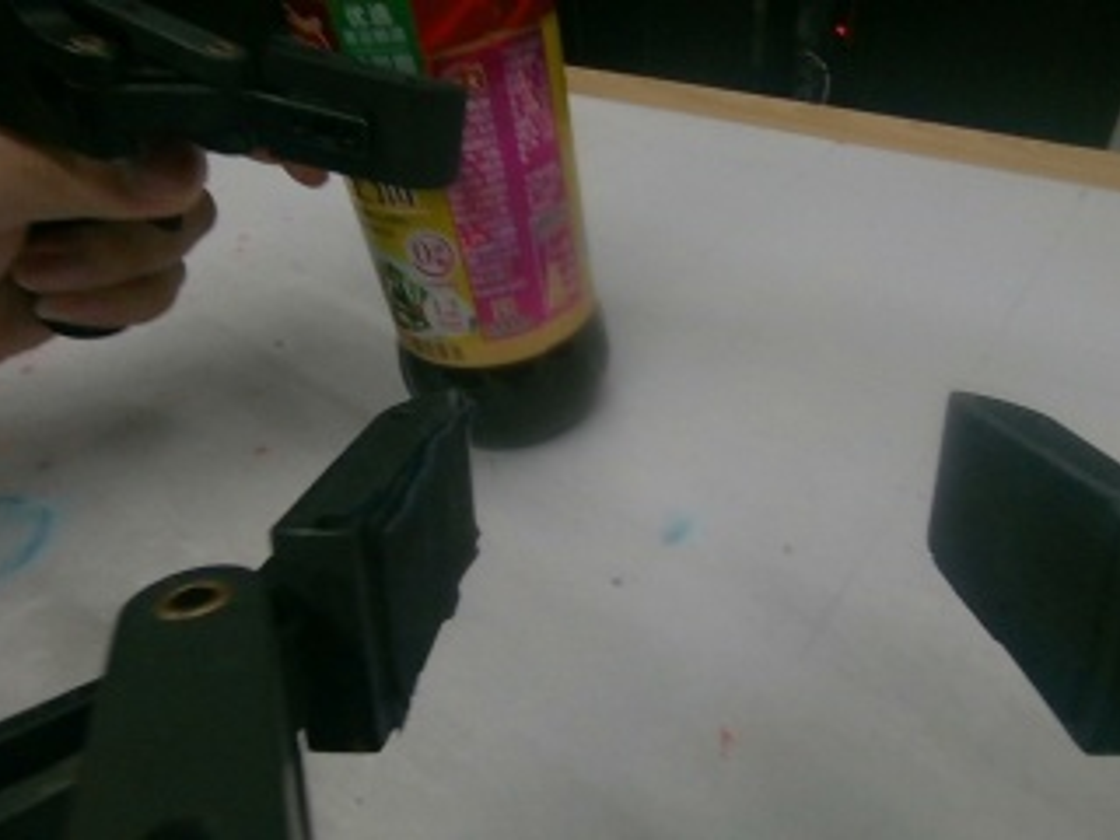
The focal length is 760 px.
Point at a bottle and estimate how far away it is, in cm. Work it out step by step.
Location: (477, 243)
Endpoints: (367, 231), (574, 198)
Size in pixels = √((574 - 367)² + (231 - 198)²) = 210 px
Real size ≈ 5.3 cm
Depth = focal length × real size / size in pixels = 760 × 5.3 / 210 = 19.2 cm
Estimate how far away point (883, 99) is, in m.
1.89
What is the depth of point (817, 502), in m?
0.21
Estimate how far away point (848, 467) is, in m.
0.22
